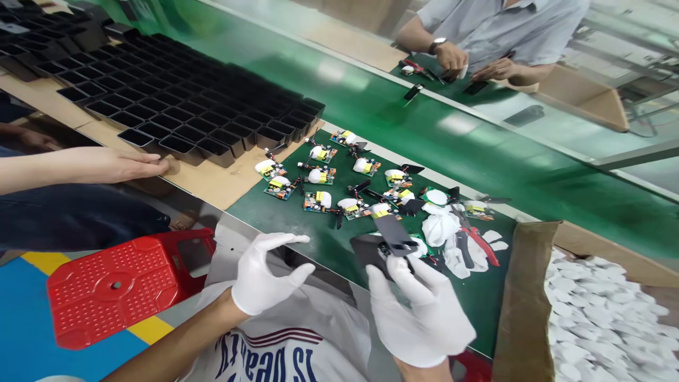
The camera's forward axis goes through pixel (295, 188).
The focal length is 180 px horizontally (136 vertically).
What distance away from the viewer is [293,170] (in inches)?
14.79

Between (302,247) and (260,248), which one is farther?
(302,247)

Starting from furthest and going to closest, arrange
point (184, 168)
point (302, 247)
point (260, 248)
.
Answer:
point (184, 168) → point (302, 247) → point (260, 248)

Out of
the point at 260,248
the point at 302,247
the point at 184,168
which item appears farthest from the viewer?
the point at 184,168

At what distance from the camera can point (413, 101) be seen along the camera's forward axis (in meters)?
1.077

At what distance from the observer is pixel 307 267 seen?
0.235m

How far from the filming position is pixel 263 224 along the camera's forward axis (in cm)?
31.6

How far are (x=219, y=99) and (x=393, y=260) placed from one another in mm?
468

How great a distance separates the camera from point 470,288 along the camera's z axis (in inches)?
12.55

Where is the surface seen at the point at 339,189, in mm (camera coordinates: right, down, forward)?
(95, 2, 382)

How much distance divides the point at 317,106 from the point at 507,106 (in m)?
0.920

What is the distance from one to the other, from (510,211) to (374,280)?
0.502 metres

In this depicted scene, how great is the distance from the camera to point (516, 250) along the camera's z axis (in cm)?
36.1

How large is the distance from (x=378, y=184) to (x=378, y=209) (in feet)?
0.307

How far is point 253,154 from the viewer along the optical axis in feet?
1.256

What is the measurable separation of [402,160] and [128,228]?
2.638 ft

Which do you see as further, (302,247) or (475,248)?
(475,248)

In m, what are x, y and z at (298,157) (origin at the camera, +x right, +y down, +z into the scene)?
(0.007, -0.092, 0.395)

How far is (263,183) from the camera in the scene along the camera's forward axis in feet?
1.157

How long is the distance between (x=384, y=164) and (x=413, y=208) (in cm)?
15.5

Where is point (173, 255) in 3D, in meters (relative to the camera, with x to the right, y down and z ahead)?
(-0.395, 0.286, 0.570)

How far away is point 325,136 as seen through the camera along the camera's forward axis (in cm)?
43.8
